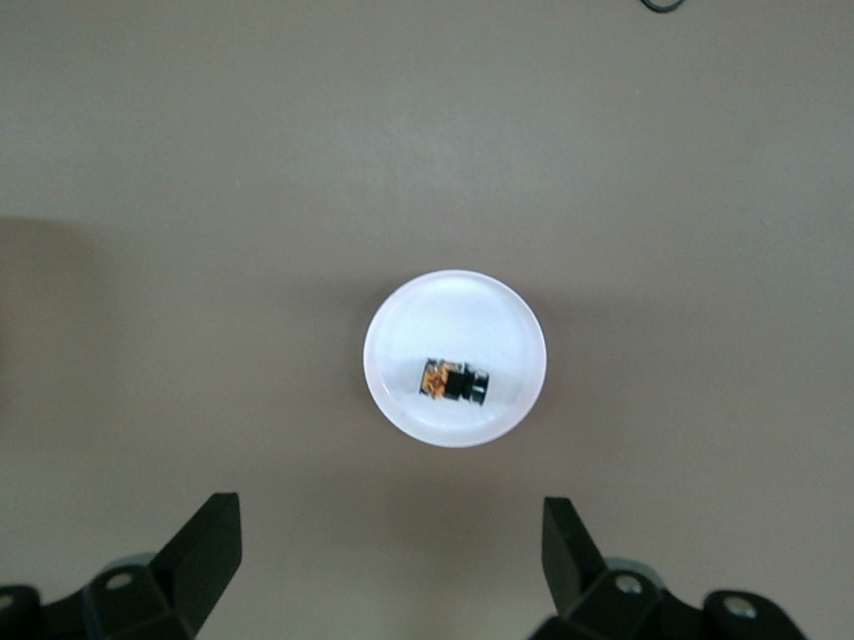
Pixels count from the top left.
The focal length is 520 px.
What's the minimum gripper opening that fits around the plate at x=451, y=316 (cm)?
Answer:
About 18.4 centimetres across.
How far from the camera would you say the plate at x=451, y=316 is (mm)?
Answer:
Looks like 527 millimetres.
